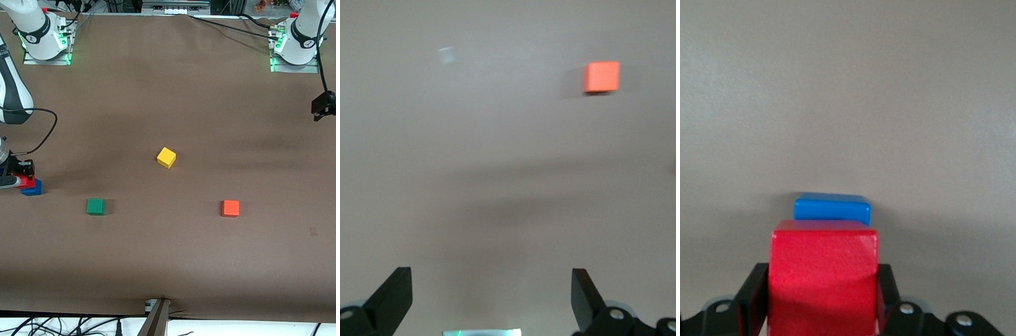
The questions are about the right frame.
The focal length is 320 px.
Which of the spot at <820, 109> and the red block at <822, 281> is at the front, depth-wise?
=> The red block at <822, 281>
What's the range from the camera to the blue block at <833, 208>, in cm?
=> Approximately 20.2 cm
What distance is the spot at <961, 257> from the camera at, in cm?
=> Approximately 25.6 cm
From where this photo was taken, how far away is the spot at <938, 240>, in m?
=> Approximately 0.254 m
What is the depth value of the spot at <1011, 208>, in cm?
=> Approximately 25.6 cm
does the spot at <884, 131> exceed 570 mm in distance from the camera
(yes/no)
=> No
